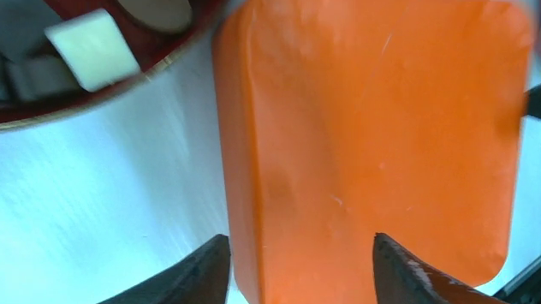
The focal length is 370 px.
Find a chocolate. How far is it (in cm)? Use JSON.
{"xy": [159, 7], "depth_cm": 17.1}
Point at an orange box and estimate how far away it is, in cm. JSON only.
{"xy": [371, 78], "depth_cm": 18.5}
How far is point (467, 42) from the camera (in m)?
0.205
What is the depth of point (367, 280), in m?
0.210
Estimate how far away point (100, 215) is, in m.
0.197
